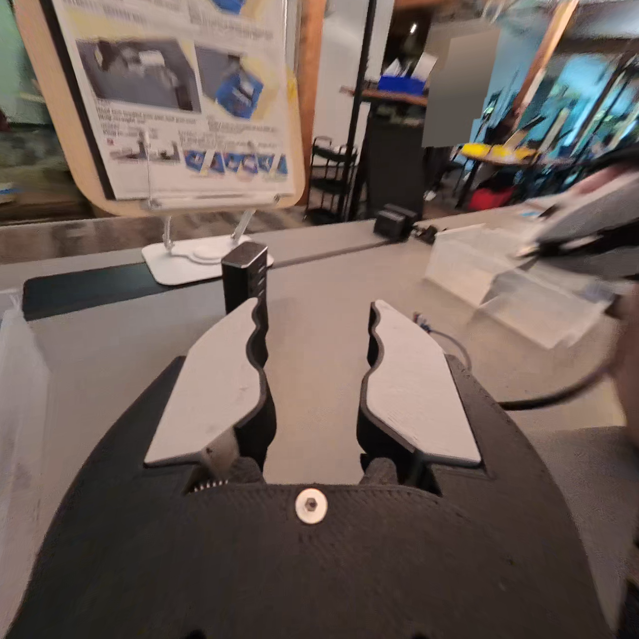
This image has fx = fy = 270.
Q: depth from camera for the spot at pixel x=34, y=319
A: 36.0 cm
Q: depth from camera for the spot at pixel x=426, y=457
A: 6.2 cm
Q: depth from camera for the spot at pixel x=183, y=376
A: 8.3 cm
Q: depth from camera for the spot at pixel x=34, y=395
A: 24.9 cm
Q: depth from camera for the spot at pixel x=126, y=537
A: 4.9 cm
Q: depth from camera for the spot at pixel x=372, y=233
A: 80.9 cm
